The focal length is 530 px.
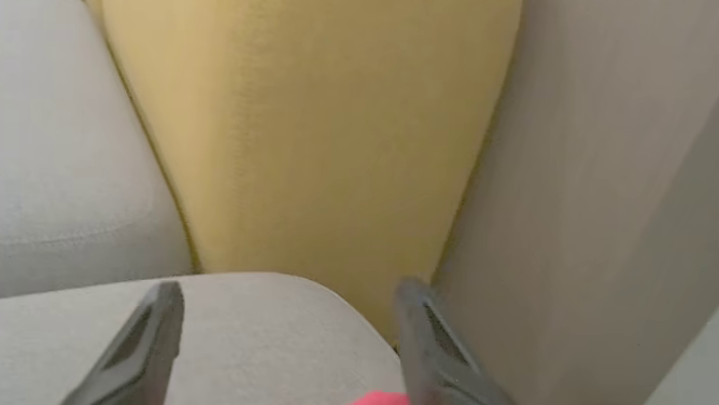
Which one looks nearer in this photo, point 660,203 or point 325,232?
point 660,203

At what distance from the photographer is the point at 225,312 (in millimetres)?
392

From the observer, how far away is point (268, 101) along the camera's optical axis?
470 millimetres

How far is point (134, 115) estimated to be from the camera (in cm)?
73.9

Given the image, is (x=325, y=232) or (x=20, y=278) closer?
(x=20, y=278)

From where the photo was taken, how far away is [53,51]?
870mm

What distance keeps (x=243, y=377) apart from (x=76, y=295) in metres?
0.15

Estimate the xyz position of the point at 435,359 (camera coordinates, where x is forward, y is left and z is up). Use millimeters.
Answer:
(86, -12, -25)

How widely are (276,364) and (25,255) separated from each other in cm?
27.7

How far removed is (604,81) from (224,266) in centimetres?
40.3

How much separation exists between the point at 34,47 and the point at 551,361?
3.039 ft

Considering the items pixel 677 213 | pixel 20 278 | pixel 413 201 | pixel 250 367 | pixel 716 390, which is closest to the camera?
pixel 250 367

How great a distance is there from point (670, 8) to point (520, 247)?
0.845ft

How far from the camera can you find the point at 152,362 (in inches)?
3.27

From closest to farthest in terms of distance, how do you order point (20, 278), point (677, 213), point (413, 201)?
1. point (20, 278)
2. point (677, 213)
3. point (413, 201)

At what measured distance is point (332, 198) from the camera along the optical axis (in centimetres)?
53.5

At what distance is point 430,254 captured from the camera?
0.65m

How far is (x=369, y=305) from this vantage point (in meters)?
0.64

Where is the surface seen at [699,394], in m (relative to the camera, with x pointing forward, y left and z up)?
(0.709, -0.429, -0.245)

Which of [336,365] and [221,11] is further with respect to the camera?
[221,11]

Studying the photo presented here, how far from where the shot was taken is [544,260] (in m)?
0.58

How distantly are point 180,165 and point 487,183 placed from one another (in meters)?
0.36

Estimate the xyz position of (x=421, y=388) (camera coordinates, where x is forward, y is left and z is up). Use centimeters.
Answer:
(8.8, -1.0, -3.1)
